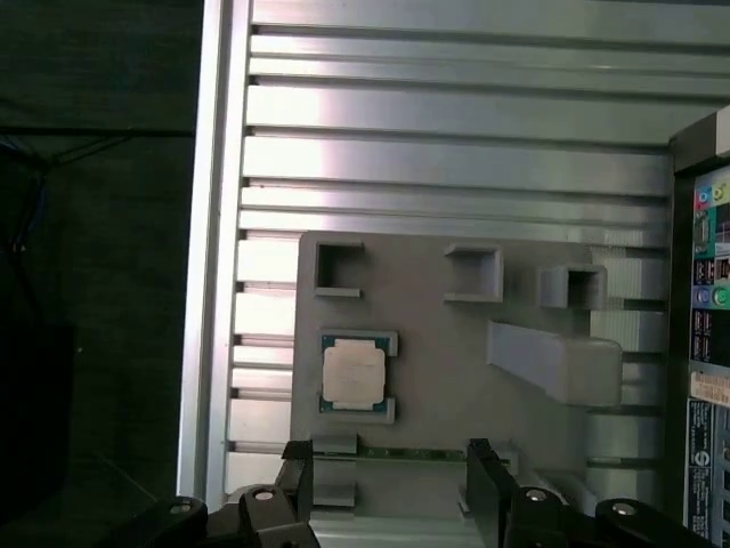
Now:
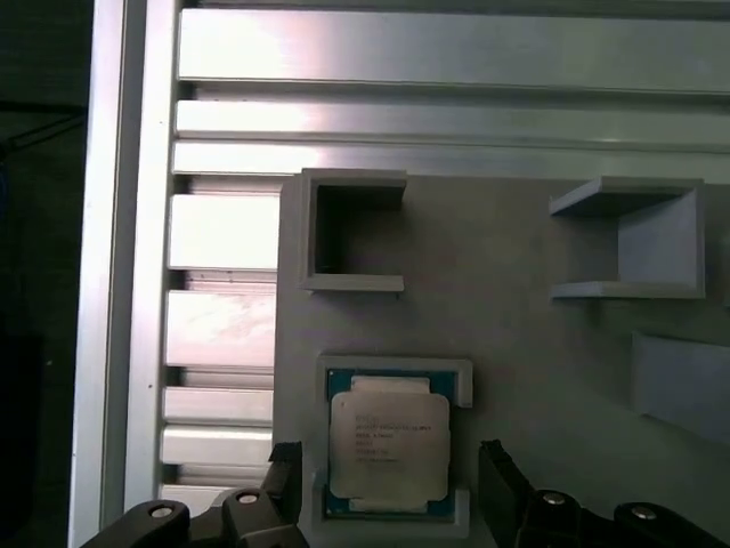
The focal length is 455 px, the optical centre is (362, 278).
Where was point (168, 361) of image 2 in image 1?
[235, 331]
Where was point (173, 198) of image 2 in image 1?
[239, 242]
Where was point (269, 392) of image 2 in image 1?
[291, 348]
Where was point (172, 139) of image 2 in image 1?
[239, 209]
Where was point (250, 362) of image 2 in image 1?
[280, 332]
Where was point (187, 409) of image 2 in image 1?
[245, 358]
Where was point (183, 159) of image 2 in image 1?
[244, 220]
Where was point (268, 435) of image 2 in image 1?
[290, 373]
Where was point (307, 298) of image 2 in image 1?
[312, 298]
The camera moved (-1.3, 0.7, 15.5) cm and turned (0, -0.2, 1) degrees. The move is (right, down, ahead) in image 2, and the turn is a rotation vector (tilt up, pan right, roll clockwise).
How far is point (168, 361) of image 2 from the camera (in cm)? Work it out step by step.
In image 1: (235, 331)
Lens distortion: small
With the camera's turn undone = (235, 331) rotated by (0, 0.2, -1) degrees = (238, 333)
Disparity in x = 238 - 168 = 70 px
Pixels from centre = 238 - 362 = -124 px
Depth = (focal length · move right - pixels from centre · move ahead) / disparity = (455 · (-1.3) - (-124) · 15.5) / 70 = (-591.5 - (-1922)) / 70 = 1330.5 / 70 = 19.0 cm
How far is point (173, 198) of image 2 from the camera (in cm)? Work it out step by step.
In image 1: (239, 242)
Lens distortion: small
With the camera's turn undone = (239, 242) rotated by (0, 0.2, -1) degrees = (240, 244)
Disparity in x = 240 - 173 = 67 px
Pixels from centre = 240 - 362 = -122 px
Depth = (focal length · move right - pixels from centre · move ahead) / disparity = (455 · (-1.3) - (-122) · 15.5) / 67 = (-591.5 - (-1891)) / 67 = 1299.5 / 67 = 19.4 cm
